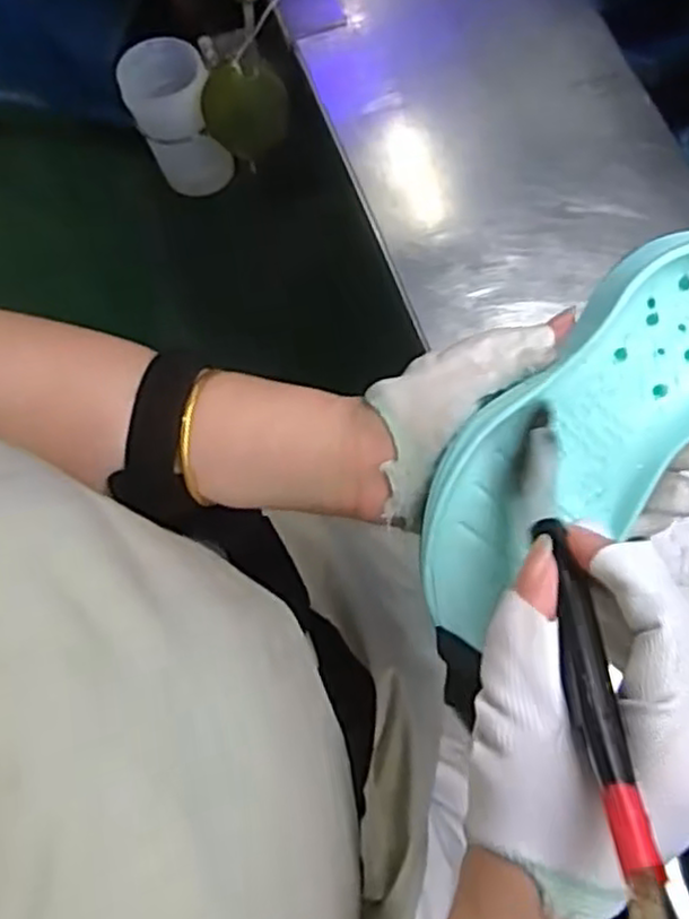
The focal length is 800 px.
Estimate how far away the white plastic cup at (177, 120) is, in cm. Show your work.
Endpoints: (149, 38), (198, 197)
Actual size ≈ 14.8 cm
Size in pixels = sqrt((198 - 149)^2 + (197 - 38)^2) = 166 px
Distance from the camera = focal length * actual size / size in pixels = 800 * 14.8 / 166 = 71.3 cm
